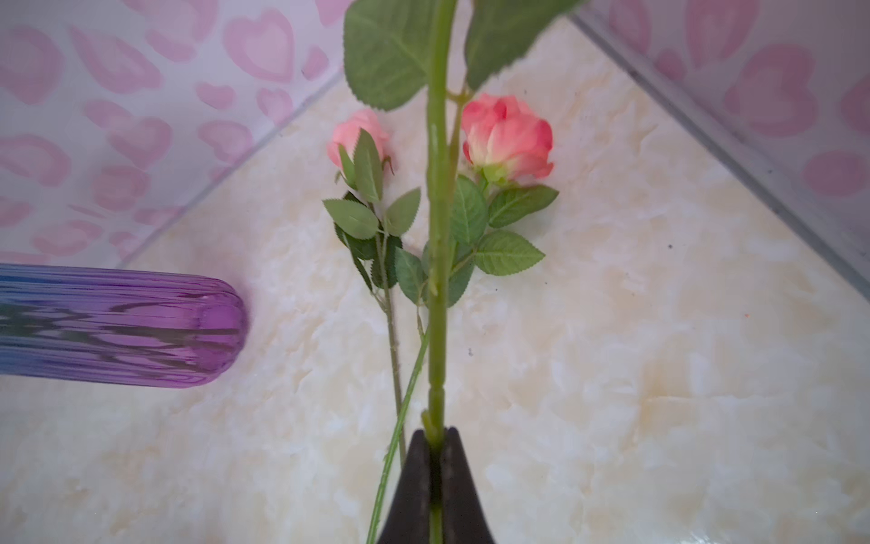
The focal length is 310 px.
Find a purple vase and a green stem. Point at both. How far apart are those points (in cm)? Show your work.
Purple vase: at (131, 327), depth ≈ 23.5 cm
Green stem: at (397, 439), depth ≈ 24.4 cm
Offset in the image plane ≈ 22.1 cm
Depth offset = 24.4 − 23.5 = 0.9 cm
Distance = √(offset in the image plane² + depth offset²) = √(22.1² + 0.9²) = 22.1 cm
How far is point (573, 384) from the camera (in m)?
0.215
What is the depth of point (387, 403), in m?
0.257
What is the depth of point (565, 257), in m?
0.235
